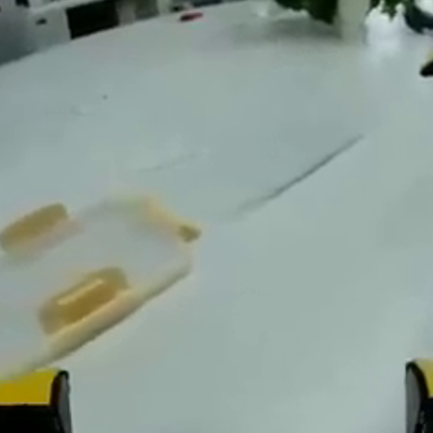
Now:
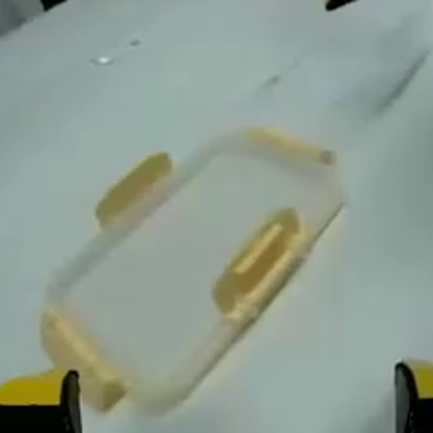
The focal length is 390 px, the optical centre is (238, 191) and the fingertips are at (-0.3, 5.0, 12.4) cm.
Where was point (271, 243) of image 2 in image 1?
[91, 291]
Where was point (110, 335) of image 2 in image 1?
out of view
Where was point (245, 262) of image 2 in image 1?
[67, 298]
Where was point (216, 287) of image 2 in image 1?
[41, 312]
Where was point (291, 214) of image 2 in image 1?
[117, 273]
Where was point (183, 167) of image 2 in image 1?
[80, 217]
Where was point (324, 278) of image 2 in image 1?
[146, 328]
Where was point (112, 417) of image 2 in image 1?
out of view
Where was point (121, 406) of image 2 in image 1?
out of view
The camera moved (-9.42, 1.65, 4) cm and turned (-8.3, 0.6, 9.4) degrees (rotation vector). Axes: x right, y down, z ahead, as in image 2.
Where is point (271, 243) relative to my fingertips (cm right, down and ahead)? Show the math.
Same point in image 1: (91, 291)
Lens distortion: significant, but it mostly cancels in the depth
With the camera's turn undone = (91, 291) rotated by (8.3, -0.6, -9.4) degrees = (104, 255)
Disparity in x = 104 - 271 = -167 px
Pixels from centre = 104 - 238 = -134 px
Depth = (focal length × move right - pixels from centre × move ahead) / disparity = (390 × (-9.42) - (-134) × 4) / (-167) = (-3673.8 - (-536)) / (-167) = -3137.8 / (-167) = 18.8 cm
Right of the camera = (x - centre x) × depth / focal length = (271 - 238) × 18.8 / 390 = 1.6 cm
Down from the camera = (y - centre y) × depth / focal length = (243 - 191) × 18.8 / 390 = 2.5 cm
From the fingertips = (right, down, depth) - fingertips = (1.6, 2.5, 18.8) - (-0.3, 5.0, 12.4) = (1.9, -2.5, 6.4) cm
Would the fingertips close on that exact spot? no
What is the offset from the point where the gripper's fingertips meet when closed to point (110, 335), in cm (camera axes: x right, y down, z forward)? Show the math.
Same point in image 1: out of view, so can't triangulate
Depth ≈ 18.8 cm
Right of the camera ≈ -6.8 cm
Down from the camera ≈ 7.6 cm
From the fingertips = (right, down, depth) - fingertips = (-6.8, 7.6, 18.8) - (-0.3, 5.0, 12.4) = (-6.5, 2.6, 6.4) cm
Would the fingertips close on that exact spot? no
